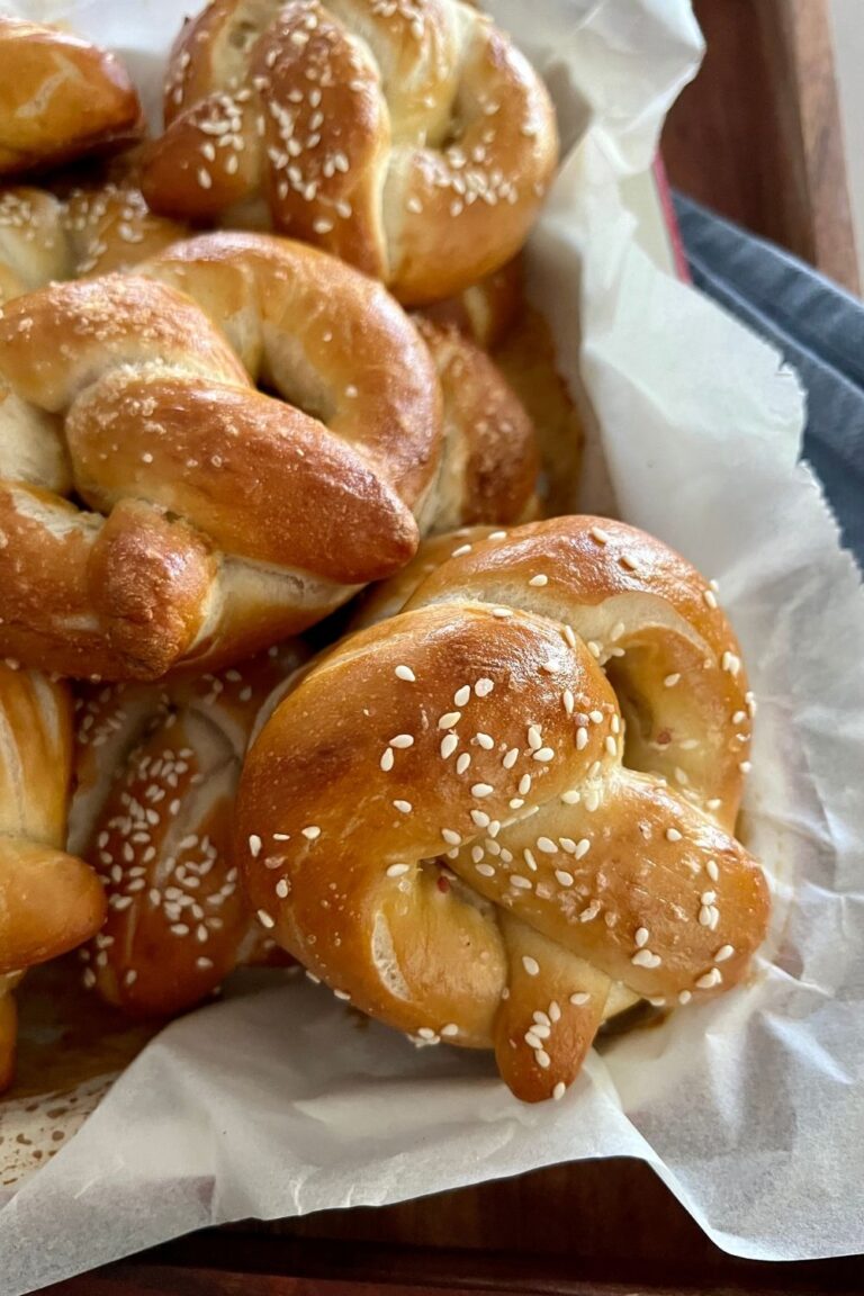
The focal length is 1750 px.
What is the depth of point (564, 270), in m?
0.392
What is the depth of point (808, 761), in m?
0.346
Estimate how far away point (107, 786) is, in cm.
35.9
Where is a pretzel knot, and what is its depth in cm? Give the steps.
Pixel: (516, 802)
Edge pixels: (372, 1009), (677, 559)
Size in pixels = √((677 - 372)² + (1009 - 559)²) = 544 px
True size ≈ 9.7 cm
Distance = focal length · true size / size in pixels = 1750 · 9.7 / 544 = 31.2 cm
